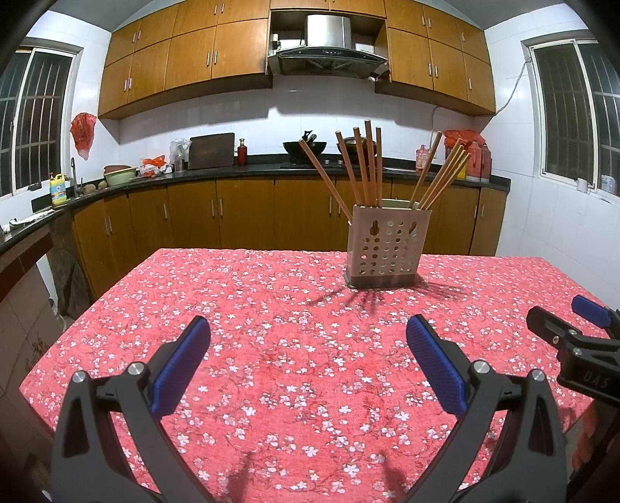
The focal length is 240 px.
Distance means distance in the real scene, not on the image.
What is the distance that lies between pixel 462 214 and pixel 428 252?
0.418 meters

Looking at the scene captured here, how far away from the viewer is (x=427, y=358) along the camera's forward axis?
0.085 meters

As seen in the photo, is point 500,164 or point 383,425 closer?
point 383,425

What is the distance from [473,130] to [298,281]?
2421 millimetres

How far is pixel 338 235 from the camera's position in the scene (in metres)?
1.582

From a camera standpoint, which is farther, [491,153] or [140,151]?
[140,151]

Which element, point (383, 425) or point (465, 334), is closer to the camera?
point (383, 425)

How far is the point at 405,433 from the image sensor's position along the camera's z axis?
157 millimetres

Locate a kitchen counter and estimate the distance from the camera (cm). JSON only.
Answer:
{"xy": [233, 170], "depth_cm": 146.5}

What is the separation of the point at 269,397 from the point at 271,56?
183.7cm

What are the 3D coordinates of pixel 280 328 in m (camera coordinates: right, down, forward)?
(-0.038, 0.101, 0.303)

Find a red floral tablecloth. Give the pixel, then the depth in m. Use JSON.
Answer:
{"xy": [271, 348], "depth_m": 0.268}

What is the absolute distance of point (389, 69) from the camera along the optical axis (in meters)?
1.312

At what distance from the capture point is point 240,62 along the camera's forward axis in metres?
1.248

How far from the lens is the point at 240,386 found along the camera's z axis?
21.2 centimetres

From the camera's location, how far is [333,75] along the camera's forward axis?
160.5 centimetres

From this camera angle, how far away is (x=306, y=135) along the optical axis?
59.95 inches

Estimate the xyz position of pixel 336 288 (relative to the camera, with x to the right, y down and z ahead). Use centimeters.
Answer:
(4.7, 6.2, 40.5)

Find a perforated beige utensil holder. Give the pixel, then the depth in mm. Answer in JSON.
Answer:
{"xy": [388, 248], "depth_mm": 379}

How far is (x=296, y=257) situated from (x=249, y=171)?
107.4 cm
